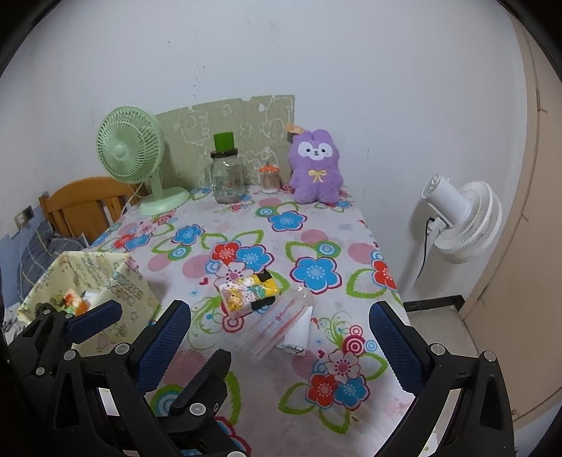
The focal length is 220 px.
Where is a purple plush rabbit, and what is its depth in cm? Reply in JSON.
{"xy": [316, 168], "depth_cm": 51.4}
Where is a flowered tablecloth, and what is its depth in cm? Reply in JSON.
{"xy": [316, 239], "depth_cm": 40.9}
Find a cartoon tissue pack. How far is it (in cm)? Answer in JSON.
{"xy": [247, 289], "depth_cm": 27.5}
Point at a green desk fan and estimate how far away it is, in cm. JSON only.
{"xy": [131, 154], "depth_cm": 40.6}
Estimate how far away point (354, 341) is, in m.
0.228
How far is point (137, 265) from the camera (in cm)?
36.1
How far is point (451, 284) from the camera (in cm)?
90.8
